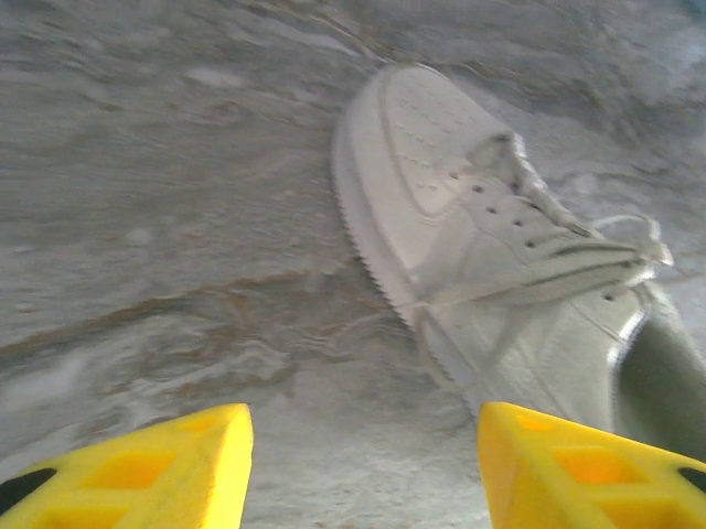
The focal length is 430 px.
Measured from the camera, the shoe @ (496, 252) is 20.6 centimetres away.
From the camera's viewpoint, the farther of point (563, 200) and point (182, 41) is point (563, 200).
Point (373, 181) is at a depth of 23.8 centimetres.
Point (498, 143) appears at a camera distance of 22.3 centimetres.
The camera's distance to point (118, 302) is greater than its distance to point (168, 444) by 14.6 centimetres.
The camera is separated from point (216, 256) by 23.8 centimetres.
The distance of point (373, 181) from the shoe @ (496, 252) is about 7.7 centimetres.
